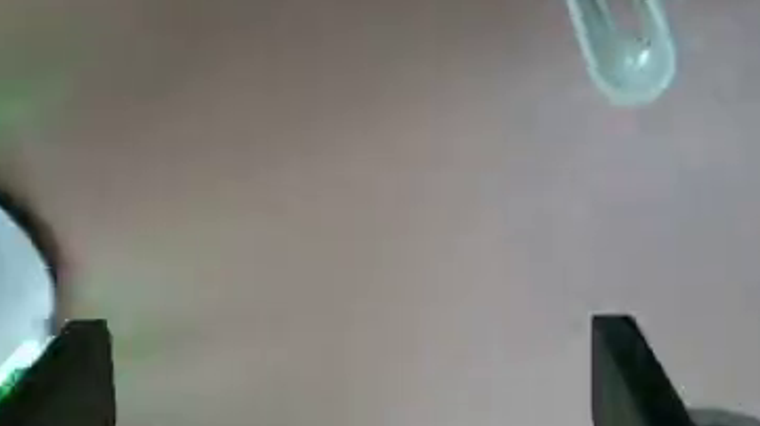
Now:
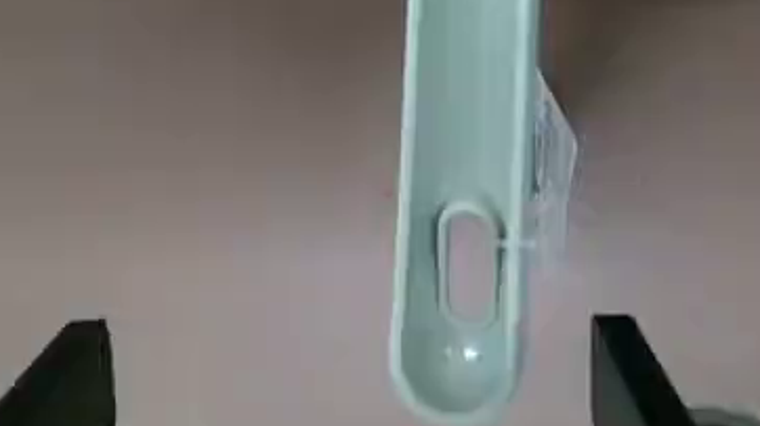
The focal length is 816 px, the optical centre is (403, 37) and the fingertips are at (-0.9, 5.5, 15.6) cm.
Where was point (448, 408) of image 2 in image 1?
[637, 89]
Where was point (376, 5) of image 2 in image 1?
out of view
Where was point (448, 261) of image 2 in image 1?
[606, 5]
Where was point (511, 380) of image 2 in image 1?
[672, 57]
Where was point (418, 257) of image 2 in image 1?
[587, 13]
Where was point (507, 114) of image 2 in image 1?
out of view
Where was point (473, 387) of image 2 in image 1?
[650, 73]
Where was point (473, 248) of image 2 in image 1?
out of view
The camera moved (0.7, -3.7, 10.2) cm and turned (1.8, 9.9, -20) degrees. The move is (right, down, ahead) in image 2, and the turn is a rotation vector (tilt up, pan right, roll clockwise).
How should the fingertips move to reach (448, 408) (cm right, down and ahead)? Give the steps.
Match in image 1: (637, 89)
Lens distortion: small
With the camera's turn undone = (637, 89) rotated by (-1.8, -9.9, 20) degrees = (459, 163)
Disparity in y = 163 − 408 = -245 px
Pixels from centre = 163 − 37 = 126 px
Depth = (focal length × move down − pixels from centre × move ahead) / disparity = (816 × (-3.7) − 126 × 10.2) / (-245) = (-3019.2 − 1285.2) / (-245) = -4304.4 / (-245) = 17.6 cm
Right of the camera = (x − centre x) × depth / focal length = (448 − 403) × 17.6 / 816 = 1.0 cm
Down from the camera = (y − centre y) × depth / focal length = (408 − 37) × 17.6 / 816 = 8.0 cm
Offset = (right, down, depth) − fingertips = (1.0, 8.0, 17.6) − (-0.9, 5.5, 15.6) = (1.9, 2.5, 2.0) cm
Between the fingers? no
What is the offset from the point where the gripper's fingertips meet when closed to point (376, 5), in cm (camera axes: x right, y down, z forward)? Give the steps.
Match in image 1: out of view, so can't triangulate
Depth ≈ 26.5 cm
Right of the camera = (x − centre x) × depth / focal length = (376 − 403) × 26.5 / 816 = -0.9 cm
Down from the camera = (y − centre y) × depth / focal length = (5 − 37) × 26.5 / 816 = -1.0 cm
Offset = (right, down, depth) − fingertips = (-0.9, -1.0, 26.5) − (-0.9, 5.5, 15.6) = (0.0, -6.5, 10.9) cm
Between the fingers? no
